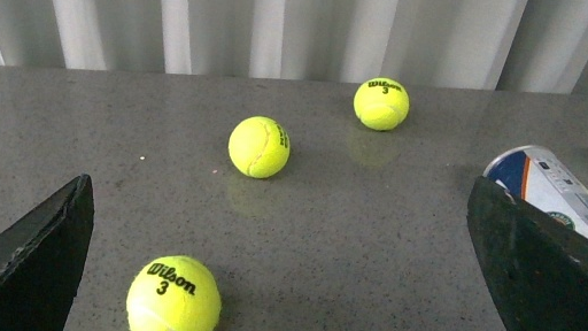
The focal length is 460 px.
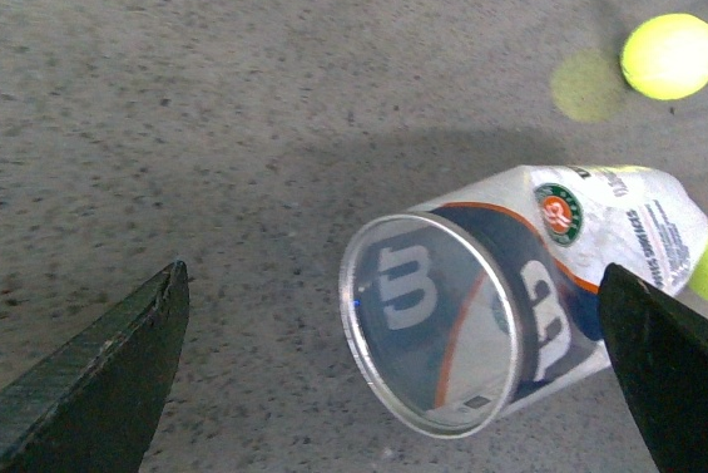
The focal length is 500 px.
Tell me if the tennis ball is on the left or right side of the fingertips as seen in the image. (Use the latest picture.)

right

